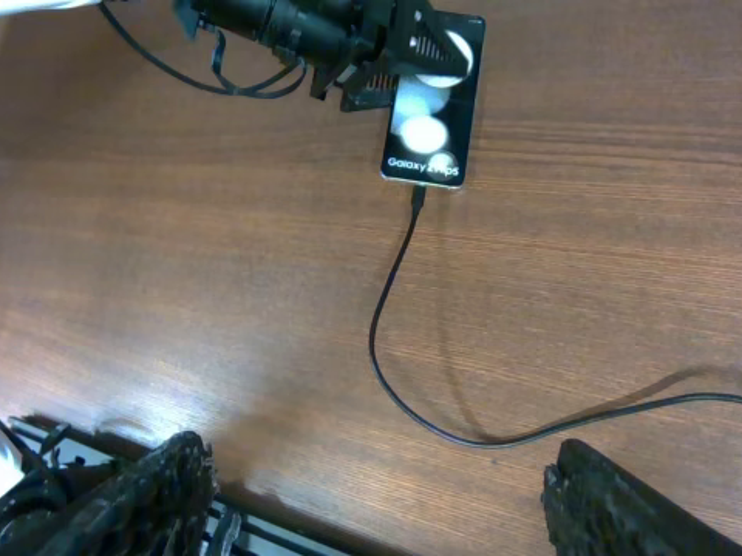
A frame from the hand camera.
Operator question: is the phone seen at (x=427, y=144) to the gripper's left in this view? Answer: no
Along the gripper's forward direction, how far do the fingertips have left to the phone? Answer: 37.3 cm
